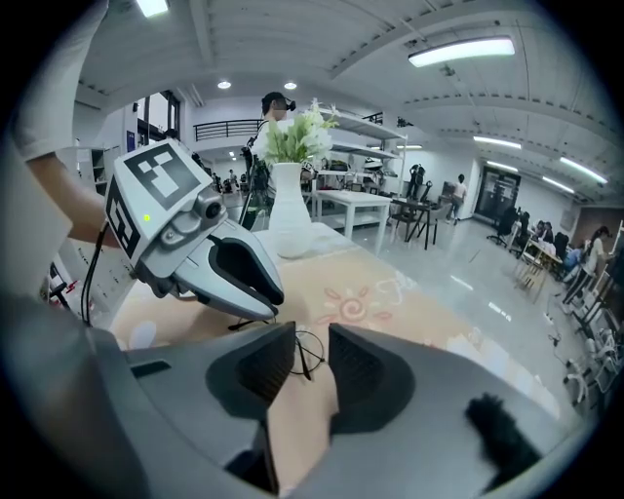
### Is it more than 0.07m from the camera to point (192, 182)? Return JSON.
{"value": true}

### How far away does point (253, 253) sit from the point where this was shot (m)? Return JSON.
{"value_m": 0.162}

### Can you tell how far point (282, 262) is from the camera (m)? Return JSON.
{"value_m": 0.326}

### Is point (418, 290) farther from the camera than point (342, 142), or is it the other way around? Return JSON.
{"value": "point (342, 142)"}

### How far does point (342, 142) sit from point (418, 290) (m)? Return JSON.
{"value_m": 2.275}

### camera distance: point (432, 252) less than point (440, 233)? Return JSON.
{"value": true}

